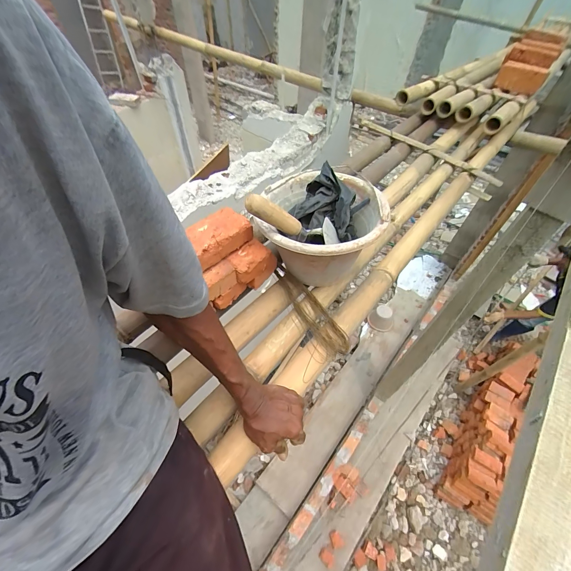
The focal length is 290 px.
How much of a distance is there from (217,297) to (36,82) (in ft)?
1.402

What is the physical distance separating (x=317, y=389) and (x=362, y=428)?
1.783ft

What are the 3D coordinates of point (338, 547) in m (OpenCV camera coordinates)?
(0.376, 1.842, 2.018)

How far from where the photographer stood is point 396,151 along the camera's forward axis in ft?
3.220

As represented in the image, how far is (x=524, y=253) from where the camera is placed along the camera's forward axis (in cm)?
96.8

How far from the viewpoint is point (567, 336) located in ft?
0.886

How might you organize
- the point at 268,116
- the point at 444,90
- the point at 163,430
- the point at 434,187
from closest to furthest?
the point at 163,430, the point at 434,187, the point at 444,90, the point at 268,116

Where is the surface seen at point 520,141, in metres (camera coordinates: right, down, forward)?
(0.965, -0.591, 1.176)

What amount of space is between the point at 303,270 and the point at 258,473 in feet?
7.435

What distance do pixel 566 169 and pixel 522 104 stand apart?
21.94 inches

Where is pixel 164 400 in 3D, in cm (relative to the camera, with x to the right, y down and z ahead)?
(-17.1, 16.4, 40.6)

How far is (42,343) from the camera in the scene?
18.0 centimetres

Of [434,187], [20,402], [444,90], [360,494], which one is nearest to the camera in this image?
[20,402]

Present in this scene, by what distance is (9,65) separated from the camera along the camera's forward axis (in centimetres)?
12.3

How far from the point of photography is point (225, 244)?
20.54 inches

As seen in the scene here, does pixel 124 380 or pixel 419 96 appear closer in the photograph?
pixel 124 380

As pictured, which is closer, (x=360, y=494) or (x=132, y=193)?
(x=132, y=193)

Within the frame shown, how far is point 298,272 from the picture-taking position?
616mm

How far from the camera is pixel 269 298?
24.65 inches

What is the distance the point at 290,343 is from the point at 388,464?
2.336 meters

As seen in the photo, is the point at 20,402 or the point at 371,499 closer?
the point at 20,402

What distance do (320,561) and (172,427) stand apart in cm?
233.5

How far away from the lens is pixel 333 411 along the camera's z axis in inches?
94.47
